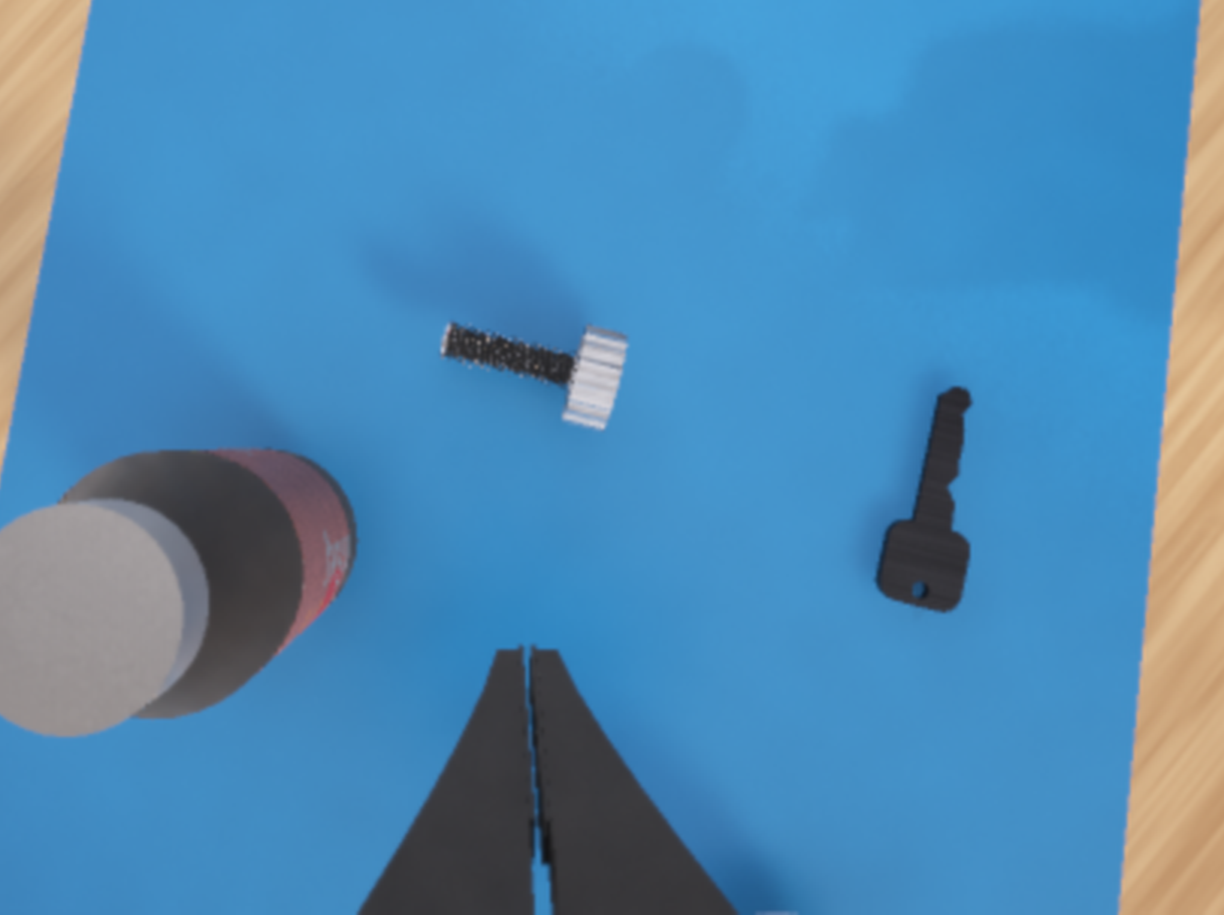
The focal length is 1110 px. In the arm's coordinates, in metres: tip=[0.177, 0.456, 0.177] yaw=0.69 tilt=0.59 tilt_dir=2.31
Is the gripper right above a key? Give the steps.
Key: at (929, 526)
Spot straight below the gripper: (515, 579)
Gap right in the image ~ 0.098 m
Gap up in the image ~ 0.013 m
Image right, in the arm's axes = (cos(yaw), sin(yaw)) = (cos(0.69), sin(0.69)) = (0.771, 0.637)
Image up, in the arm's axes = (-sin(yaw), cos(yaw)) = (-0.637, 0.771)
Move = gap right * image right + gap up * image up = 0.098 * (0.771, 0.637) + 0.013 * (-0.637, 0.771) = (0.067, 0.072) m
Target = tip + move = (0.177, 0.456) + (0.067, 0.072) = (0.244, 0.528) m
Length of the move = sqrt(0.067**2 + 0.072**2) = 0.098 m
Lined up (within 0.02 m)? 0.098 >= 0.02, so no
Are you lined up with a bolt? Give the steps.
Bolt: at (572, 369)
Spot straight below the gripper: (515, 579)
Gap right in the image ~ 0.013 m
Gap up in the image ~ 0.049 m
Image right, in the arm's axes = (cos(yaw), sin(yaw)) = (cos(0.69), sin(0.69)) = (0.771, 0.637)
Image up, in the arm's axes = (-sin(yaw), cos(yaw)) = (-0.637, 0.771)
Move = gap right * image right + gap up * image up = 0.013 * (0.771, 0.637) + 0.049 * (-0.637, 0.771) = (-0.021, 0.046) m
Target = tip + move = (0.177, 0.456) + (-0.021, 0.046) = (0.156, 0.502) m
Length of the move = sqrt((-0.021)**2 + 0.046**2) = 0.051 m
Lined up (within 0.02 m)? 0.051 >= 0.02, so no
